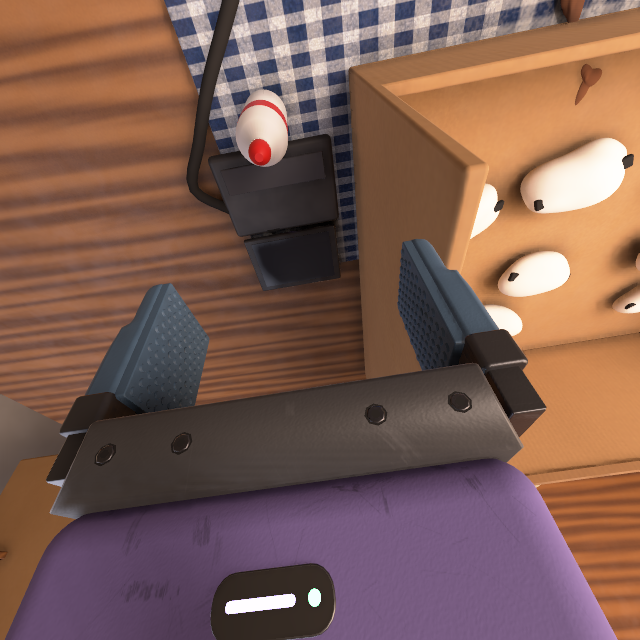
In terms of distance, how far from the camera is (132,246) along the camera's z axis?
51.3cm

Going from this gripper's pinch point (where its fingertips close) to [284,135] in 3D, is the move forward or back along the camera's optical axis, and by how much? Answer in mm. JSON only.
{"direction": "forward", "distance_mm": 177}

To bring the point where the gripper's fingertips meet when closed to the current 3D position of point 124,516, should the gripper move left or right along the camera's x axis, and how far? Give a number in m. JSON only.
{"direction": "left", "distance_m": 0.027}

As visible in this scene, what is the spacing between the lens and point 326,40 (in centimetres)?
33.6

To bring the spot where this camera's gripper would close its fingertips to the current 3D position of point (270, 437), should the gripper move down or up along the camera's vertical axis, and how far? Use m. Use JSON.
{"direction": "down", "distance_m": 0.036}

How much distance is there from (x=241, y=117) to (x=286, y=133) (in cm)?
4.8

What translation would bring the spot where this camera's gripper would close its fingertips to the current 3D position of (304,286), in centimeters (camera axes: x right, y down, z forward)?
(-2.1, -6.1, 48.4)

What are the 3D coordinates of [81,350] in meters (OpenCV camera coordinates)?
(-0.580, 0.074, 0.701)

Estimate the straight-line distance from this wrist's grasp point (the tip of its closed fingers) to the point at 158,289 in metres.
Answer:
0.06

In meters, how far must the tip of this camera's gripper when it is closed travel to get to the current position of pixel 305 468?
0.09

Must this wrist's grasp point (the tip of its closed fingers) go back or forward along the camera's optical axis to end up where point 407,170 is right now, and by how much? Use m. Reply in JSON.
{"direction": "forward", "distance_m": 0.071}

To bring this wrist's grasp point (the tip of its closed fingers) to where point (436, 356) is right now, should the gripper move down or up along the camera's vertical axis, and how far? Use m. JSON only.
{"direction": "down", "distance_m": 0.023}

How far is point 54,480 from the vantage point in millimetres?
70

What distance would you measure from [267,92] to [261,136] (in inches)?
4.71

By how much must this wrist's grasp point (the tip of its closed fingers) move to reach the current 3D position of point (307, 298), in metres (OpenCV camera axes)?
(-0.016, -0.037, 0.511)

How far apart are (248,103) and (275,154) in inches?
3.09

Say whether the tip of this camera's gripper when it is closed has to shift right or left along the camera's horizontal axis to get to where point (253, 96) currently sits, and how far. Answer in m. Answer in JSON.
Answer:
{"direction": "left", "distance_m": 0.067}

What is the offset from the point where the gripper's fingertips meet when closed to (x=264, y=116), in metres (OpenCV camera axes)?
(-0.044, -0.194, 0.160)

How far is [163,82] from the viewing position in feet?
1.17

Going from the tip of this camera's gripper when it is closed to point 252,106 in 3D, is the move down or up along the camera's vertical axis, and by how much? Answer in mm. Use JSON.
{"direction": "up", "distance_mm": 213}
